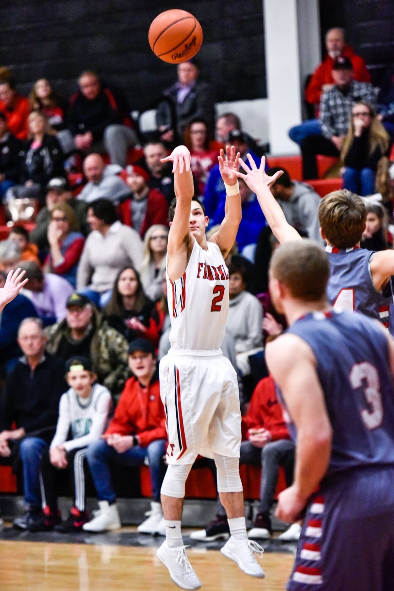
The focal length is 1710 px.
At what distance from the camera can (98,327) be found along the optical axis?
48.4ft

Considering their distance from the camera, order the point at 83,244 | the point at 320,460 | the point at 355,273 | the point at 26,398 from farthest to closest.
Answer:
the point at 83,244, the point at 26,398, the point at 355,273, the point at 320,460

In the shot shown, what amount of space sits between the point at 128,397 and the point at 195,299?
5.15 m

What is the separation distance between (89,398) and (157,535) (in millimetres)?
1638

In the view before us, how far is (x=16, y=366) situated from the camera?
14.8 metres

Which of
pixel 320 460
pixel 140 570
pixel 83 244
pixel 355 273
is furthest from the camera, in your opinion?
pixel 83 244

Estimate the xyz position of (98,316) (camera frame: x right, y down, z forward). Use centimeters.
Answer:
(-85, 18, 1483)

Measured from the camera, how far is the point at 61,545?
12.7 meters

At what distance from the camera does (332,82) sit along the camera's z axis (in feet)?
62.4

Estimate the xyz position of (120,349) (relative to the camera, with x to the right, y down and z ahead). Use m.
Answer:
(-0.64, 0.46, 14.41)

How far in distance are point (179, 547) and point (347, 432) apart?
3.66 metres

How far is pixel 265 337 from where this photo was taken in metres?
13.9

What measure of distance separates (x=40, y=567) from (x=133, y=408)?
2.36m

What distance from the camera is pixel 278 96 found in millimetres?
20172

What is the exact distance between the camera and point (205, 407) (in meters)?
8.65

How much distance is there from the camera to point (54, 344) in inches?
598

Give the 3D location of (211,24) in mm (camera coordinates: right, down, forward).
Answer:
(184, -3515, 22250)

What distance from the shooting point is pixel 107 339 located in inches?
572

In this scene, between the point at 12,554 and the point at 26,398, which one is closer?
the point at 12,554

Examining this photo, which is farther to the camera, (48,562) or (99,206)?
(99,206)

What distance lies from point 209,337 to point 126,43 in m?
15.1

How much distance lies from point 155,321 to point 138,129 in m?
7.51

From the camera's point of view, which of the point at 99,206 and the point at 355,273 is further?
the point at 99,206
